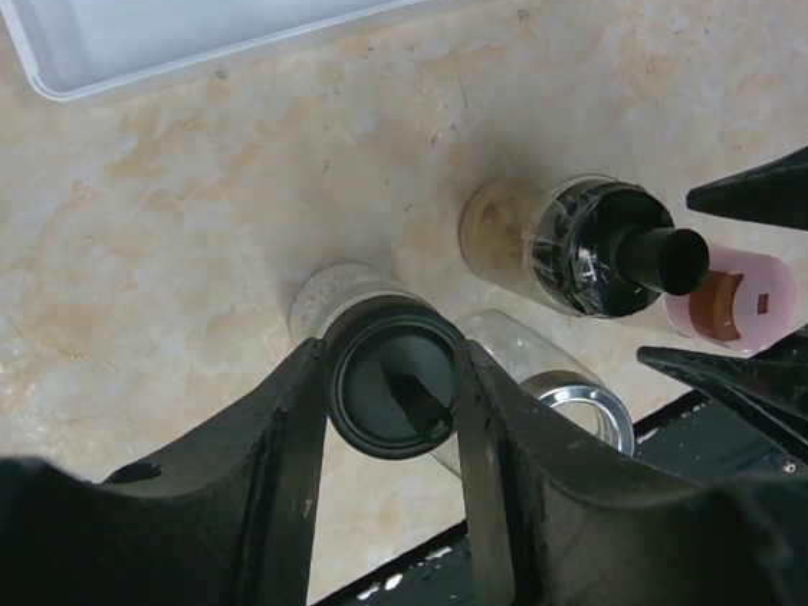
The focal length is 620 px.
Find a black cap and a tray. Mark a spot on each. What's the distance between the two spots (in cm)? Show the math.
Black cap: pixel (394, 341), depth: about 23.6 cm
Tray: pixel (144, 6), depth: about 29.1 cm
Offset across the image: about 19.1 cm
Depth offset = 29.1 - 23.6 = 5.5 cm
Straight-line distance = sqrt(offset across the image^2 + depth offset^2) = sqrt(19.1^2 + 5.5^2) = 19.9 cm
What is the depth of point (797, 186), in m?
0.229
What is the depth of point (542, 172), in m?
0.362
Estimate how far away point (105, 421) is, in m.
0.319
